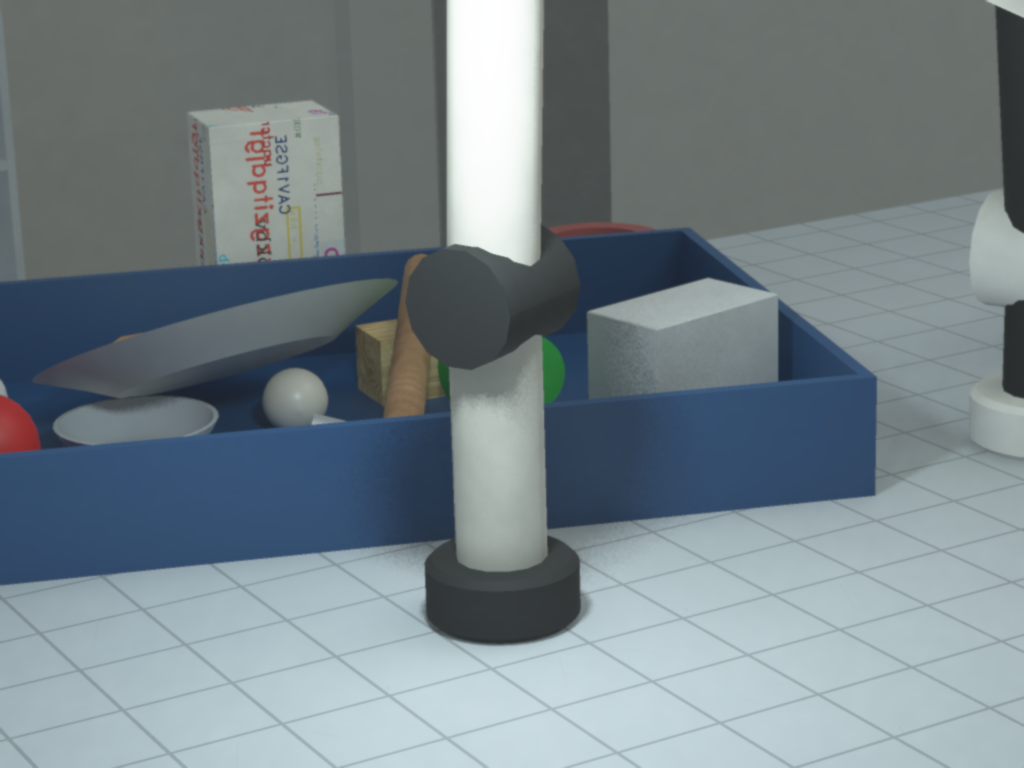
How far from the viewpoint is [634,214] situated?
4419 millimetres

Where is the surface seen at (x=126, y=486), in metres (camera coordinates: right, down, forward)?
(-0.217, 0.058, 1.388)

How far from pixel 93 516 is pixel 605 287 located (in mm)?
557

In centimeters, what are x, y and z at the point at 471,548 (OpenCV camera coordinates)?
(-2.1, 8.6, 129.5)

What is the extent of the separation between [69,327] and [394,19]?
176.2 centimetres

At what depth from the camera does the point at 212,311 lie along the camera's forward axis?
1.77 m

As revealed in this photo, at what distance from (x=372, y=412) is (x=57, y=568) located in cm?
32.9

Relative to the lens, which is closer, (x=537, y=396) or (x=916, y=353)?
(x=537, y=396)

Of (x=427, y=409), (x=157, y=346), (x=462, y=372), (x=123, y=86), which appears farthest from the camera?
(x=123, y=86)

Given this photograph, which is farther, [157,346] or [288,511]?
[157,346]

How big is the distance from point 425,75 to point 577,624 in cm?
225.9

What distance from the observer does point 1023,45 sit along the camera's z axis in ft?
4.79

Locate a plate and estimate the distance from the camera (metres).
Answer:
(218, 342), 1.528 metres

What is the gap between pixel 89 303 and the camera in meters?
1.75

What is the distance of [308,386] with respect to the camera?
1609mm

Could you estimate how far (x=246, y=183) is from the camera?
5.814 feet

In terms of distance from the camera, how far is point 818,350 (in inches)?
60.78

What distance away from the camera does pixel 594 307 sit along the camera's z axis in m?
1.83

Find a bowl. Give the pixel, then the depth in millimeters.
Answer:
(135, 420), 1623 millimeters
